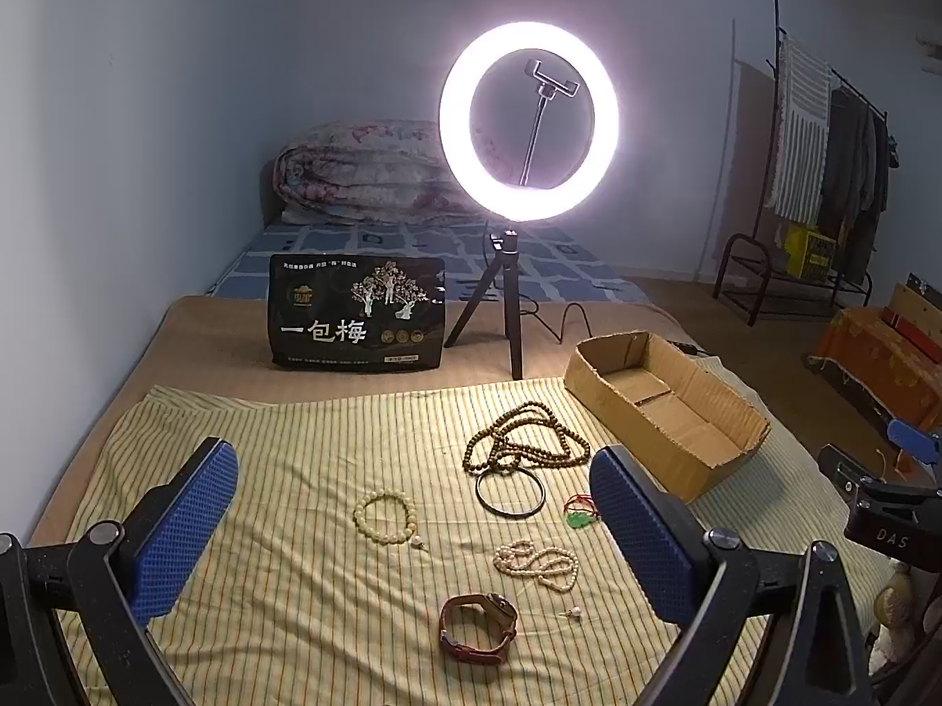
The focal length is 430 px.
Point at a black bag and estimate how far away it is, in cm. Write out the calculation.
Position in the image: (339, 313)
Edge pixels: (268, 311), (444, 314)
Span in pixels = sqrt((444 - 268)^2 + (314 - 311)^2) = 176 px
True span: about 23.3 cm
Distance from the camera = focal length * true span / span in pixels = 430 * 23.3 / 176 = 56.9 cm
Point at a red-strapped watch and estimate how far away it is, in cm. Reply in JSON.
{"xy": [494, 603], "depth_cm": 26.7}
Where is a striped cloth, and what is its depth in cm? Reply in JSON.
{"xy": [301, 625], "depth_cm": 25.4}
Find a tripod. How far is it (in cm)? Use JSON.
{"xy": [505, 259], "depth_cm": 56.0}
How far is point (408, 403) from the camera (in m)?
0.51
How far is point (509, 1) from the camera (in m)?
1.36
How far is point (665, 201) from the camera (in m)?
1.83
